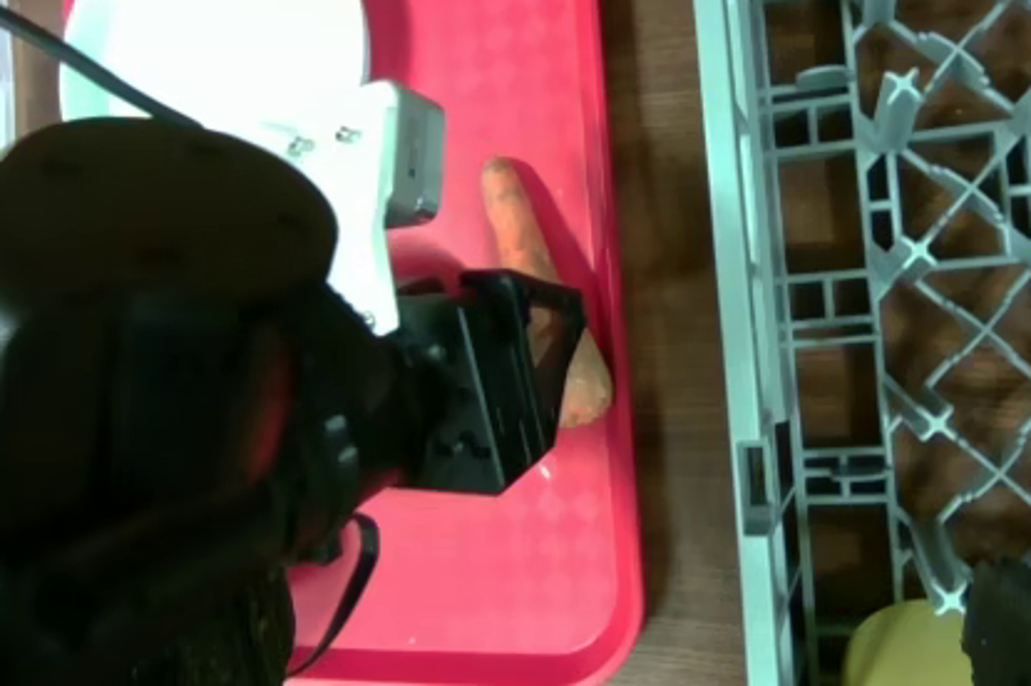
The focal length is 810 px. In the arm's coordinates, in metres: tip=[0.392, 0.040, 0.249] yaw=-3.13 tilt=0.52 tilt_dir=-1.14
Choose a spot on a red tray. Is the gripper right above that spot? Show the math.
Red tray: at (500, 607)
Spot straight below the gripper: (748, 434)
Error right in the image ≈ -0.124 m
Error up in the image ≈ -0.097 m
Image right, in the arm's axes = (cos(yaw), sin(yaw)) = (cos(-3.13), sin(-3.13)) = (-1.000, -0.012)
Image up, in the arm's axes = (-sin(yaw), cos(yaw)) = (0.012, -1.000)
Move = error right × image right + error up × image up = -0.124 × (-1.000, -0.012) + (-0.097) × (0.012, -1.000) = (0.123, 0.098) m
New position = tip + move = (0.392, 0.040) + (0.123, 0.098) = (0.515, 0.138) m
Distance to move = √(0.123² + 0.098²) = 0.157 m
Lined up (within 0.02 m)? 0.157 ≥ 0.02, so no
